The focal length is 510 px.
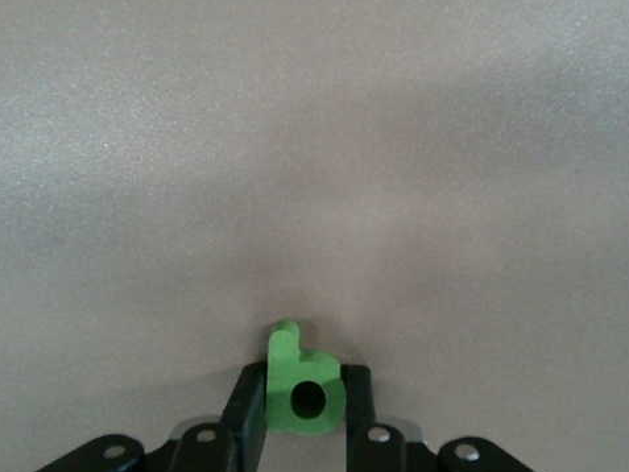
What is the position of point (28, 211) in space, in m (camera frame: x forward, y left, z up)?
(0.155, 0.085, 0.007)

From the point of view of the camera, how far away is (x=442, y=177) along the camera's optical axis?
14.3 cm

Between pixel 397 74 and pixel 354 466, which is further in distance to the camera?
pixel 397 74

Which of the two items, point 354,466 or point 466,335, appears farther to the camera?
point 466,335

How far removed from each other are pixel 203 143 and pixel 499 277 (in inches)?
3.70

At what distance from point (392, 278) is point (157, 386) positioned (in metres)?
0.080

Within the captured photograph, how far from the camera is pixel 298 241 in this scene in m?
0.150

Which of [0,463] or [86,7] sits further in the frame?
[0,463]

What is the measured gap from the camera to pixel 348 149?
0.472 ft

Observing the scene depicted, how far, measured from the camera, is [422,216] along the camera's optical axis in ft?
0.479

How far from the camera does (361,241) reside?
5.85 inches

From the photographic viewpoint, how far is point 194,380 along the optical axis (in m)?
0.161

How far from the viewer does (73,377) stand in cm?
16.4

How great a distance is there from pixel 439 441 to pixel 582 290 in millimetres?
63

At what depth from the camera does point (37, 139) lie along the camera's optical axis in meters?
0.150

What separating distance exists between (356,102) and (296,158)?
2.3cm

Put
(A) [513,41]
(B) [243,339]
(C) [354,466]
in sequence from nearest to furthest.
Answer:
(C) [354,466] → (A) [513,41] → (B) [243,339]

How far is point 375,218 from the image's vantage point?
0.482 feet

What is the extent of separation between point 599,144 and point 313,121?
0.264 feet

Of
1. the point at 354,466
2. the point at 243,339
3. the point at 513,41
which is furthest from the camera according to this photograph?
the point at 243,339

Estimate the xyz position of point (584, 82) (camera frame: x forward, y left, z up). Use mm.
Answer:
(136, -75, 42)

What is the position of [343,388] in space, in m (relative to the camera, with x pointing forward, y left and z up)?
(0.149, -0.009, -0.044)

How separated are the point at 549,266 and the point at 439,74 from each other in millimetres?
64
